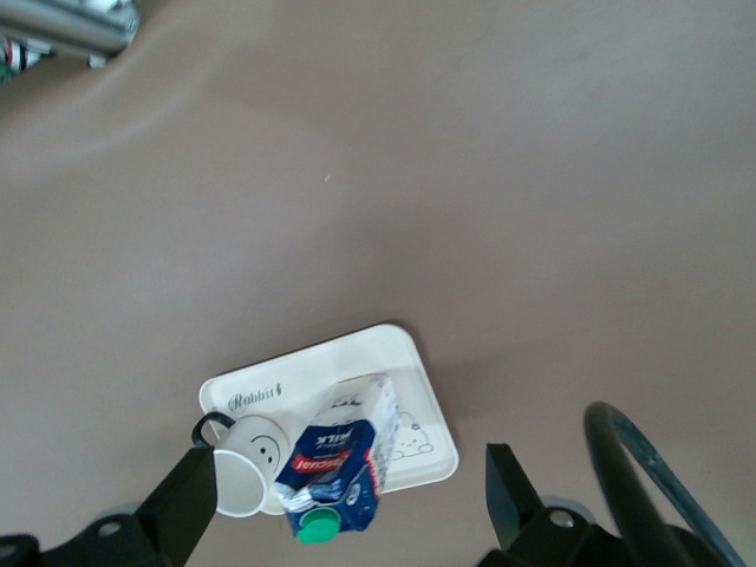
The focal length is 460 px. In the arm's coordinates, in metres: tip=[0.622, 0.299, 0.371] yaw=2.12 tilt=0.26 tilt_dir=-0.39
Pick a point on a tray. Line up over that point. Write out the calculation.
Tray: at (344, 360)
Spot straight below the gripper: (438, 252)
Error right in the image ~ -0.111 m
Error up in the image ~ -0.139 m
Image right, in the arm's axes = (cos(yaw), sin(yaw)) = (cos(2.12), sin(2.12)) = (-0.522, 0.853)
Image up, in the arm's axes = (-sin(yaw), cos(yaw)) = (-0.853, -0.522)
Move = error right * image right + error up * image up = -0.111 * (-0.522, 0.853) + (-0.139) * (-0.853, -0.522) = (0.177, -0.022) m
Target = tip + move = (0.622, 0.299) + (0.177, -0.022) = (0.799, 0.277) m
Distance to move = sqrt(0.177**2 + (-0.022)**2) = 0.178 m
Lined up before the move (within 0.02 m)? 0.178 >= 0.02, so no
